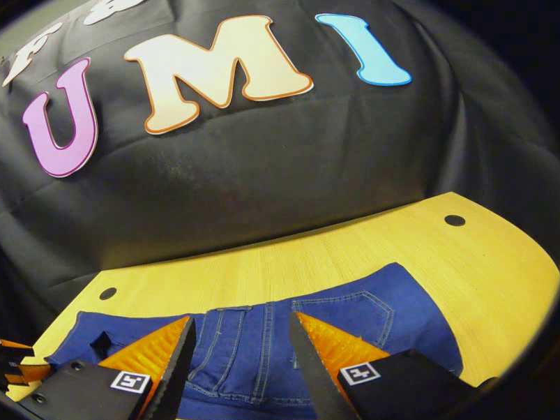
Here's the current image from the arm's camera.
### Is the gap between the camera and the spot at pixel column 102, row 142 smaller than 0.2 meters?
nope

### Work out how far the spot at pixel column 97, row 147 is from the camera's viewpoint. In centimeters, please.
approx. 34.3 centimeters

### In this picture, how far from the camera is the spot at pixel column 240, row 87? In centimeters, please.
approx. 38.6 centimeters

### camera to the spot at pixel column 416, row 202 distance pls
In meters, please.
approx. 0.543 meters

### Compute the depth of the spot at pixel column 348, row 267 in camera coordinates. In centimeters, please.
approx. 38.1 centimeters

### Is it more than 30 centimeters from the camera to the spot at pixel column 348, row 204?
yep

